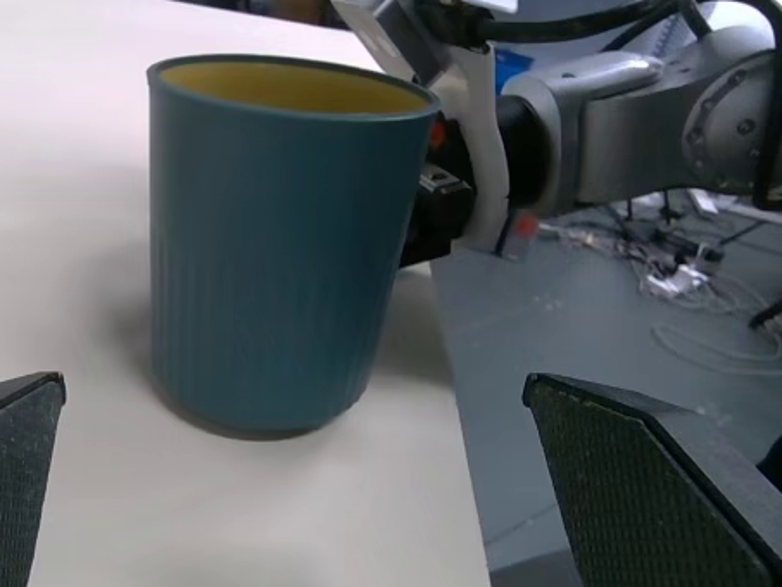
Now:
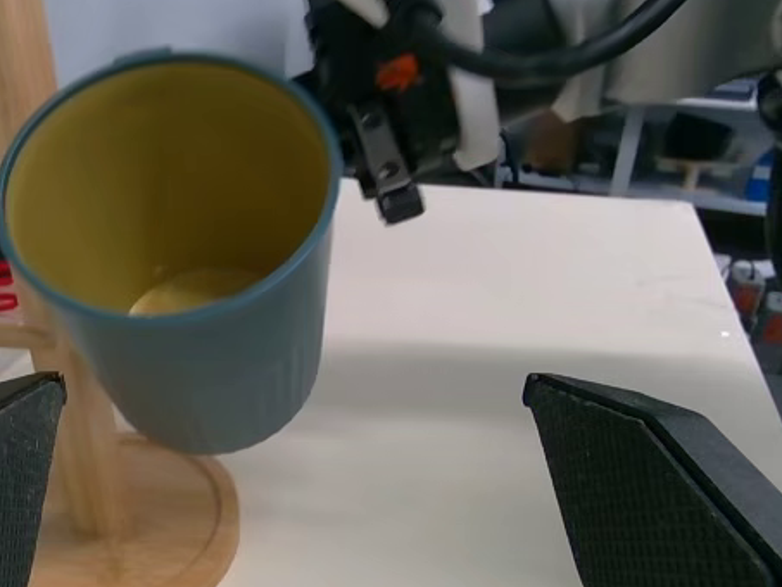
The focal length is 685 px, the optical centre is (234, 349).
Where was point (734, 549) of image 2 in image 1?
on the gripper
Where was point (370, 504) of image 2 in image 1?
out of view
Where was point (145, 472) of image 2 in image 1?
out of view
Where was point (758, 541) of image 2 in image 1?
on the gripper
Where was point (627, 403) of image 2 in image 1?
on the gripper
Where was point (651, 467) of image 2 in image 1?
on the gripper
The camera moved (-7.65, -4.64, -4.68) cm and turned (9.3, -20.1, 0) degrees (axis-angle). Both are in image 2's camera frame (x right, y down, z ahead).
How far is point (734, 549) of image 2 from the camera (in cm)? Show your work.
Match in image 1: it moves with the camera, so can't triangulate
Depth ≈ 6.1 cm
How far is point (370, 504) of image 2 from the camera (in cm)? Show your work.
Match in image 1: out of view, so can't triangulate
Depth ≈ 32.1 cm
